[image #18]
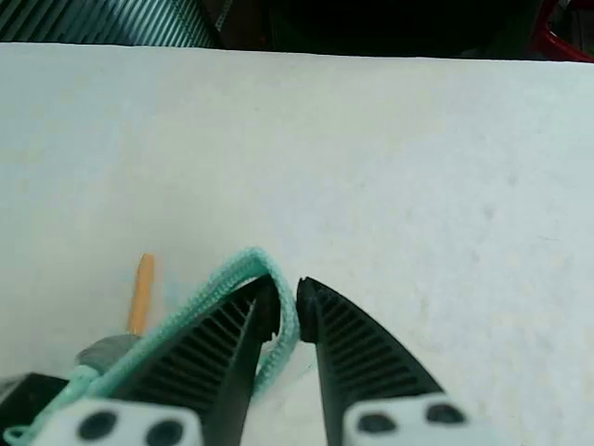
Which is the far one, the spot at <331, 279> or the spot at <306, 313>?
spot at <331, 279>

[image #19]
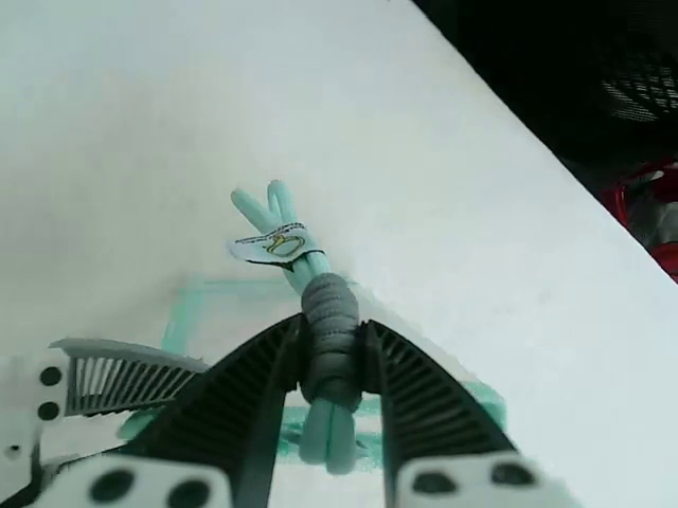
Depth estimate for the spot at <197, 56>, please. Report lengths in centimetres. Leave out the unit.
36.1

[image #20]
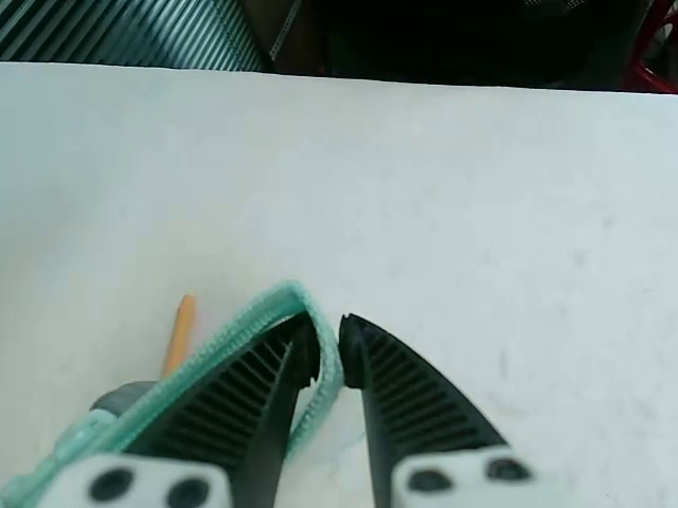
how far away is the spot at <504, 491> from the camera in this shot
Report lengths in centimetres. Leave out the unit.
7.2

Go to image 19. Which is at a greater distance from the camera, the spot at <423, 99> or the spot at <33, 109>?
spot at <423, 99>

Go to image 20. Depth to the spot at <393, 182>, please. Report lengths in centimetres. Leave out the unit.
33.2

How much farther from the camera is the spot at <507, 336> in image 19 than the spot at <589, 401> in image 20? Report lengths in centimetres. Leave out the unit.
8.5

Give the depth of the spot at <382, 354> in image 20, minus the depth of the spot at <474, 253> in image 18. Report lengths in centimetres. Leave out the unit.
-17.0

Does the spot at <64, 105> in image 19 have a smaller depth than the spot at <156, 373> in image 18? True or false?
false

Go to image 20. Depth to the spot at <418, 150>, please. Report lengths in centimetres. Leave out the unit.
33.8

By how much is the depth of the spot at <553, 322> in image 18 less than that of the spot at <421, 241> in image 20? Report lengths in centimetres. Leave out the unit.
4.9

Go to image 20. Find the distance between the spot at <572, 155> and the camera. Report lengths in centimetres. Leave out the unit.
31.7

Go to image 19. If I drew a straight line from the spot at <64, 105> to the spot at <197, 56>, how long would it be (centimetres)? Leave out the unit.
9.9

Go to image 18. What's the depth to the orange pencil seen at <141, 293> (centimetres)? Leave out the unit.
30.4

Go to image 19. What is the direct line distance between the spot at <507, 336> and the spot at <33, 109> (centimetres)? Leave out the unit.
36.6

